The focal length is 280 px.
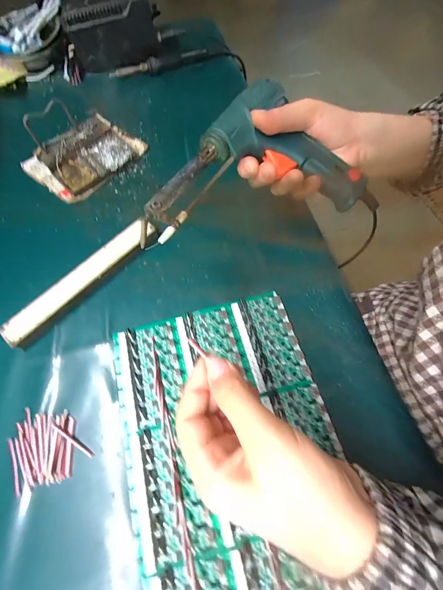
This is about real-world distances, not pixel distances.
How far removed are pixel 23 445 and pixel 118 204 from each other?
294 mm

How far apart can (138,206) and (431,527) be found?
401 mm

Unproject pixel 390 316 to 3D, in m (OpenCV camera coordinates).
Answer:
(0.199, 0.025, 0.326)

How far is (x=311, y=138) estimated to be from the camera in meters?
0.251

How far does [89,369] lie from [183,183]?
8.22 inches

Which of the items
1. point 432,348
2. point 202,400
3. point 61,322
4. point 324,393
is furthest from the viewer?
point 61,322

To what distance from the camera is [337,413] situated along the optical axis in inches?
10.54

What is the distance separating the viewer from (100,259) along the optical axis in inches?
12.72

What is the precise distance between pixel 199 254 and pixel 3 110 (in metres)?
0.445

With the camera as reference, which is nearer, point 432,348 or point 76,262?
point 432,348

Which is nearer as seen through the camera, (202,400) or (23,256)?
(202,400)

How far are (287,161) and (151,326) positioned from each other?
213 millimetres

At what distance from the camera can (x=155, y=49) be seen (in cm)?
47.7

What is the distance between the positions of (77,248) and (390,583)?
38.9 cm

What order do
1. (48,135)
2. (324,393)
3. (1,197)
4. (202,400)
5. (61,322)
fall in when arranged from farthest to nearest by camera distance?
(48,135) > (1,197) > (61,322) > (324,393) > (202,400)

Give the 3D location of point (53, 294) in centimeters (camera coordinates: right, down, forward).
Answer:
(-18.6, 0.0, 30.4)

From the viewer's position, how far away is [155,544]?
8.78 inches

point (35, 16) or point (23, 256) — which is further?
point (35, 16)

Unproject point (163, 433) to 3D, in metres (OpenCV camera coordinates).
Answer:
(-0.055, 0.130, 0.260)

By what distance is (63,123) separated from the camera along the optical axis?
0.428 meters

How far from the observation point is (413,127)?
0.934 ft

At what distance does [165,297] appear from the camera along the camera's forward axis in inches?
12.72

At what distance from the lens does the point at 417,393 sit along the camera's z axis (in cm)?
25.7
